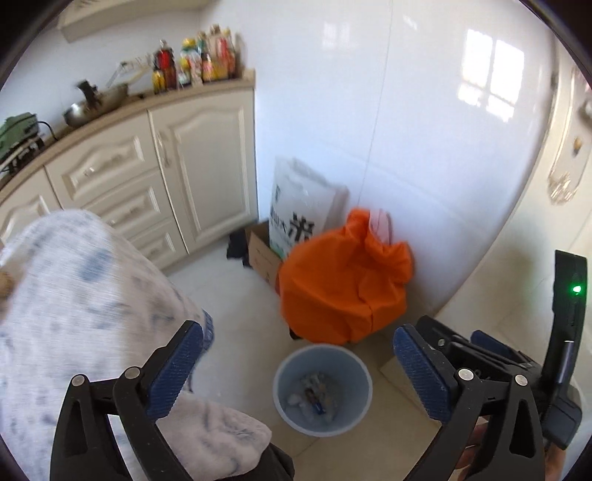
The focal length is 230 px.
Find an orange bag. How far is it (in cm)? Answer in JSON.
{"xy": [342, 281], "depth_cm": 59.6}
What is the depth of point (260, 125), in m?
0.797
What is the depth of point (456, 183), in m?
0.404
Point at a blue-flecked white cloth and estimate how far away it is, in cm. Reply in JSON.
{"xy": [111, 328], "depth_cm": 11.4}
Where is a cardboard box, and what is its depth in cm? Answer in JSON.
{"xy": [263, 259], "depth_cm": 93.1}
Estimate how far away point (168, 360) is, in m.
0.073
